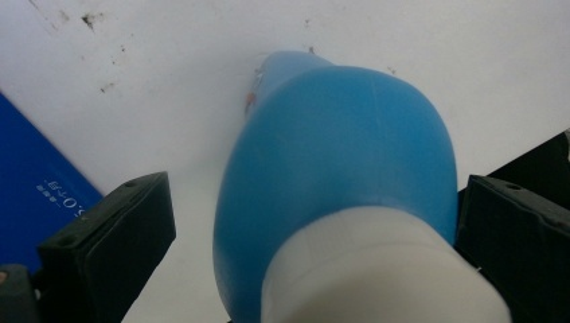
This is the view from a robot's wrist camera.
Prompt: Find which of the blue bottle at (336, 176) and the point at (85, 89) lies farther from the camera. Tell me briefly.
Response: The point at (85, 89) is the more distant one.

Prompt: the depth at the point at (154, 291)? Tell me briefly.
Response: Somewhere near 26 cm.

Prompt: How far is the point at (211, 168) from the blue bottle at (336, 176)? Tell me briefly.
Response: Somewhere around 18 cm.

Prompt: Does the point at (172, 79) appear deeper in the image than the point at (203, 215)? (Y/N)
Response: N

Prompt: Is the camera more than 10 cm away from the point at (72, 191)? (Y/N)
Response: Y

